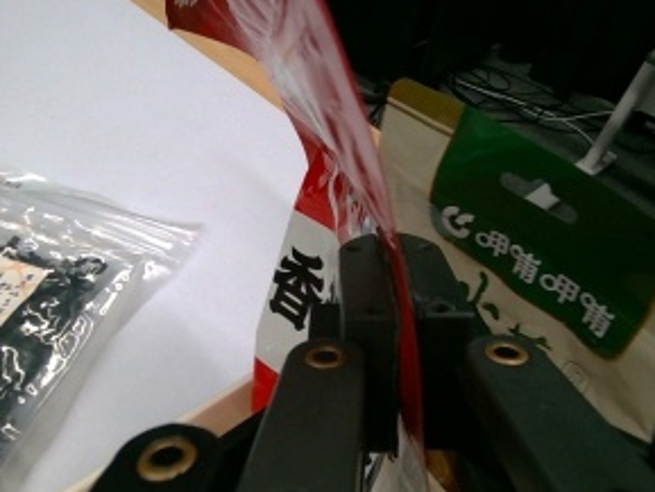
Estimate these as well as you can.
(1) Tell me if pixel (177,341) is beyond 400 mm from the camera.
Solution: nope
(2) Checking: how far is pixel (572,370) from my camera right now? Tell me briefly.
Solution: In this image, the depth of pixel (572,370) is roughly 146 mm.
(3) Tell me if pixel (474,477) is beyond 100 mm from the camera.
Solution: nope
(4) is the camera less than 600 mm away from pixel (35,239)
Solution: yep
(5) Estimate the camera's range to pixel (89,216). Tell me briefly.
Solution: Seen from the camera, pixel (89,216) lies at a depth of 317 mm.
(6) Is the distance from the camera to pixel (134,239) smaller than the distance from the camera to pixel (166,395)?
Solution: nope
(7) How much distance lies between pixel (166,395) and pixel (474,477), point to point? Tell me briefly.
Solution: Pixel (166,395) and pixel (474,477) are 215 mm apart.
